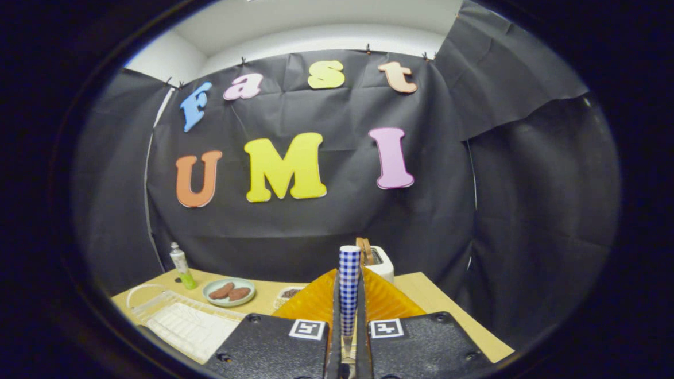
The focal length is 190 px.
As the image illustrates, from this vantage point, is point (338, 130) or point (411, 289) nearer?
point (411, 289)

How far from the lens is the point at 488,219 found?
0.607m

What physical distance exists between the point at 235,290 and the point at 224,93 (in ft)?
3.627

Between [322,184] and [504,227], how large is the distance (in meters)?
0.791

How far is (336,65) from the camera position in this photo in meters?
0.792

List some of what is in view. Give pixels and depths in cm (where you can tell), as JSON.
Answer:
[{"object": "bottle", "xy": [181, 266]}, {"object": "spoon", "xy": [349, 261]}, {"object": "wooden table", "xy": [436, 302], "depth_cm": 37.3}, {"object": "green plate", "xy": [229, 291], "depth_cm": 48.3}, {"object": "orange ribbed plate", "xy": [386, 301]}, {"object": "small white container", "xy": [290, 294]}]

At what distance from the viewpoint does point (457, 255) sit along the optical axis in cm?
71.1

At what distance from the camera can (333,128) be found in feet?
2.502

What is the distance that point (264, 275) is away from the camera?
0.688 meters

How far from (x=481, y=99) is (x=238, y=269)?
1414mm

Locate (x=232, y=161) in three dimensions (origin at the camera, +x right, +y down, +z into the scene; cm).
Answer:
(-47.2, -14.9, 73.3)

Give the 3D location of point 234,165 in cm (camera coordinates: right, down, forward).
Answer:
(-46.0, -12.7, 73.2)

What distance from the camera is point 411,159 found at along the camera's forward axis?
29.48 inches

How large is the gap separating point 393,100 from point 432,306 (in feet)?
3.205

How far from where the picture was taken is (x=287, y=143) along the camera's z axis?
2.459 feet

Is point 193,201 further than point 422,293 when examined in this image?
Yes

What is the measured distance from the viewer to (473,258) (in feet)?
2.206
